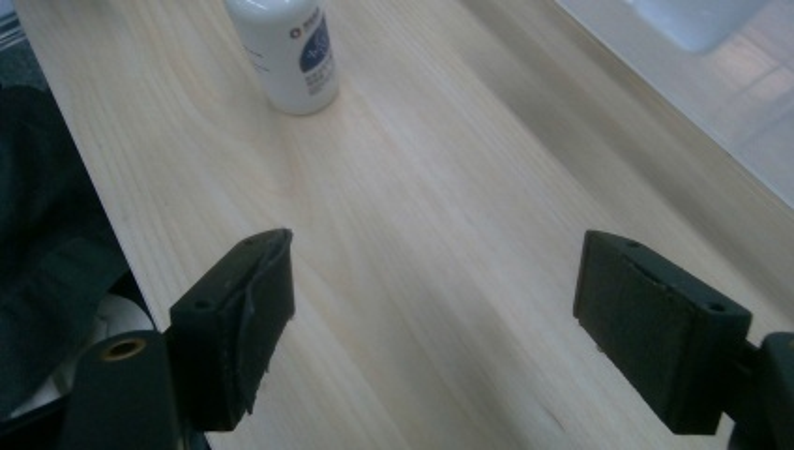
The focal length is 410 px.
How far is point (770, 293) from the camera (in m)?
0.144
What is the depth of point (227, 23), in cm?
18.9
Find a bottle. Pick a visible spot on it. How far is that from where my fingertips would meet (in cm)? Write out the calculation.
Where the fingertips would meet: pixel (428, 256), depth: about 11.2 cm
Bottle: pixel (291, 57), depth: about 14.0 cm
Forward = object depth - fingertip depth = 14.0 - 11.2 = 2.8 cm
Right of the fingertips: about -4.5 cm
Down from the fingertips: about -6.7 cm
Total distance = sqrt(forward^2 + right^2 + down^2) = sqrt(2.8^2 + (-4.5)^2 + (-6.7)^2) = 8.5 cm
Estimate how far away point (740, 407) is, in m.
0.065
